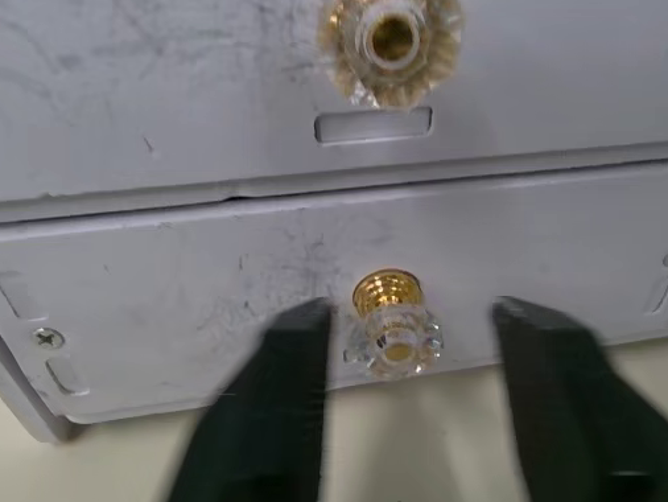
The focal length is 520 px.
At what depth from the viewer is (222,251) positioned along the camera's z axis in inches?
3.80

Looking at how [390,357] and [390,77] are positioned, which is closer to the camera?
[390,77]

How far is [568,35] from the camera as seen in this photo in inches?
3.09

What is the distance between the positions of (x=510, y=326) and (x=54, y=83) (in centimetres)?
7.9

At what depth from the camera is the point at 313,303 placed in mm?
100

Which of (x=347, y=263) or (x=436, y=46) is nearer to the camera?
(x=436, y=46)

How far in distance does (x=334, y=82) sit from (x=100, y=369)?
76 mm

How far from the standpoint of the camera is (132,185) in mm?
85

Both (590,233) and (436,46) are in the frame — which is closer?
(436,46)

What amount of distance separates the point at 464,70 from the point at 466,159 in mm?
17

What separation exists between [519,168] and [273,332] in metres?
0.053

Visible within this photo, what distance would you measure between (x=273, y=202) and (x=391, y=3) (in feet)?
0.125

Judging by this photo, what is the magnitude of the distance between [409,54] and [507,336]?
48 mm

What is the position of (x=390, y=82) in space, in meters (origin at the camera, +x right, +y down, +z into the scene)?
(0.008, -0.025, 0.076)

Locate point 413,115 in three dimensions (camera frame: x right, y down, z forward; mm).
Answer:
(13, -22, 83)

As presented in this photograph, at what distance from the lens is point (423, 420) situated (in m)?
0.124

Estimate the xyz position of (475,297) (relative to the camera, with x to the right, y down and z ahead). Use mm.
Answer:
(30, 10, 110)

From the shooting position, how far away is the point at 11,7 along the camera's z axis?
0.230 ft

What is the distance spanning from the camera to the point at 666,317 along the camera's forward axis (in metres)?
0.122

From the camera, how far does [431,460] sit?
0.116 m

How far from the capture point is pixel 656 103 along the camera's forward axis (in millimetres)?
87
